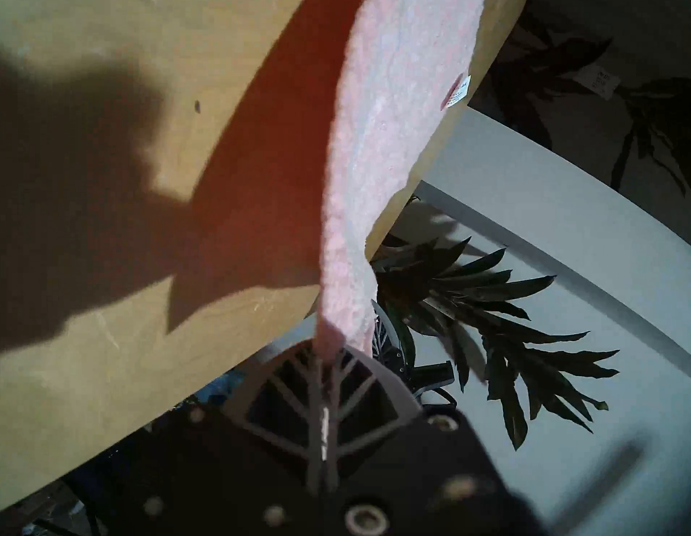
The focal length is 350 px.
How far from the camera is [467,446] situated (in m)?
0.074

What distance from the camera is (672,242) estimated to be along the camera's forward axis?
2.345 ft

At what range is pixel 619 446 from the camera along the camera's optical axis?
4.331 ft

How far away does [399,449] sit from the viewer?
2.85 inches

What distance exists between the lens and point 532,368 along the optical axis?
41.55 inches

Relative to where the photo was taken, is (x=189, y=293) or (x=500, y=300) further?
(x=500, y=300)

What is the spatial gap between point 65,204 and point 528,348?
1253mm

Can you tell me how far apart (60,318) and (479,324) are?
3.935 ft

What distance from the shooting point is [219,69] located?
8.8 cm

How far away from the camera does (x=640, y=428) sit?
1292mm

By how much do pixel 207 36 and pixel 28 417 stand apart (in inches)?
5.02

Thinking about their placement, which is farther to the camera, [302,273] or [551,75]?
[551,75]

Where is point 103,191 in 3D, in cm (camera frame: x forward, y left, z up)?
(7.9, 5.9, 1.8)

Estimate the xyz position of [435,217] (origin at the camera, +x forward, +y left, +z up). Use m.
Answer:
(1.378, -0.357, 0.197)

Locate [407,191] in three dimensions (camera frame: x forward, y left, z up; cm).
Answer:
(56.5, -10.2, 12.3)

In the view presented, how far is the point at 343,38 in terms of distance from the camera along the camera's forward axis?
0.422 ft

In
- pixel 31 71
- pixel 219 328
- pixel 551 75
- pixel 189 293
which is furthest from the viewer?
pixel 551 75

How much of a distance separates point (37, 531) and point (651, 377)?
118.49 inches

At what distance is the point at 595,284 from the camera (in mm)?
818

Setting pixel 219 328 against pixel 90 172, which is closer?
pixel 90 172

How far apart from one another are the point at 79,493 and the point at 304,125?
152.7cm

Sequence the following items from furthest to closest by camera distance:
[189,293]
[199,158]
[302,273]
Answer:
[302,273]
[189,293]
[199,158]

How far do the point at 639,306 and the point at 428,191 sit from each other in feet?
1.917
